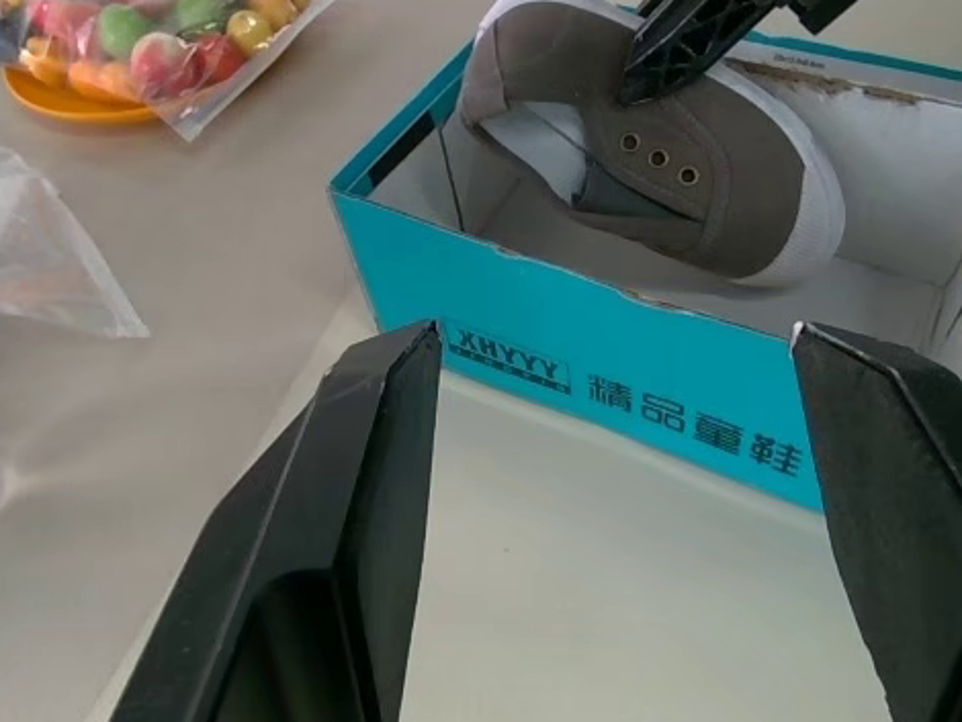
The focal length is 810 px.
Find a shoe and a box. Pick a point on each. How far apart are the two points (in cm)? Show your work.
Shoe: pixel (709, 174), depth ≈ 25.3 cm
Box: pixel (559, 313), depth ≈ 23.6 cm
Offset in the image plane ≈ 6.4 cm
Depth offset = 25.3 − 23.6 = 1.7 cm
Straight-line distance = √(offset in the image plane² + depth offset²) = √(6.4² + 1.7²) = 6.6 cm
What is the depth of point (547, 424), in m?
0.28
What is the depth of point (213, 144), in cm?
43.1
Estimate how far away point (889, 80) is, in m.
0.26
